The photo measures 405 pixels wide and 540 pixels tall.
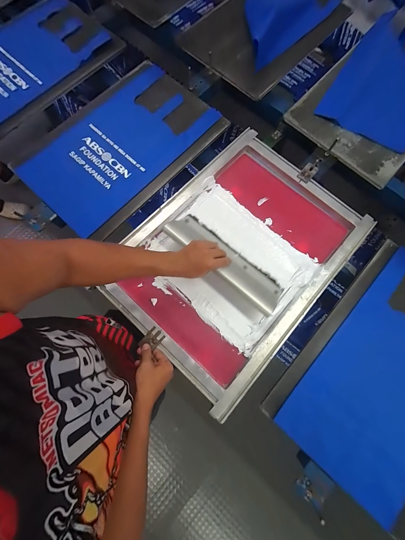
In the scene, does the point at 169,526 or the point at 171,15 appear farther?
the point at 169,526

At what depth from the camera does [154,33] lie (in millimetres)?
874

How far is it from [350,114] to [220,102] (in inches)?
19.18

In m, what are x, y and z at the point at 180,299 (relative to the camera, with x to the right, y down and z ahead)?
(-0.055, 0.076, 0.547)

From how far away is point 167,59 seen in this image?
90.8 cm

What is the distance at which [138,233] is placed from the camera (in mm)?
573

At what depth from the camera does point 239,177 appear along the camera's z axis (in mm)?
649

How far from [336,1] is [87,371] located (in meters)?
1.460

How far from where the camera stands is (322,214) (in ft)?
1.970

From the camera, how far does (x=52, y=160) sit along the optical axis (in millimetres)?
695

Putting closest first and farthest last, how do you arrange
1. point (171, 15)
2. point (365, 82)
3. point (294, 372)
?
1. point (294, 372)
2. point (365, 82)
3. point (171, 15)

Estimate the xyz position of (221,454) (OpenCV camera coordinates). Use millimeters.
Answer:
(118, 1094, 1218)

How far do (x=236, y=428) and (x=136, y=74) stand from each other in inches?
71.37

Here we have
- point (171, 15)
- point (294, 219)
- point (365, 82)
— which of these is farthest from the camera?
point (171, 15)

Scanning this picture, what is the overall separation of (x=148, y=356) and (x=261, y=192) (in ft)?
1.796

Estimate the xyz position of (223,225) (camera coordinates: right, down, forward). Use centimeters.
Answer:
(6.2, -12.3, 58.1)

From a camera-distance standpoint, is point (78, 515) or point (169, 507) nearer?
point (78, 515)

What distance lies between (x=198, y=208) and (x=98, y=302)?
764 mm

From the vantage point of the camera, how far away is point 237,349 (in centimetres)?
51.6

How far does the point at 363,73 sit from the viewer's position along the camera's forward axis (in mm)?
692

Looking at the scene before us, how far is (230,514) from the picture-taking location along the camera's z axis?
3.669ft

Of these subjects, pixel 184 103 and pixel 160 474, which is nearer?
pixel 184 103

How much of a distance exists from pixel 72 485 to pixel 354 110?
116.7 centimetres
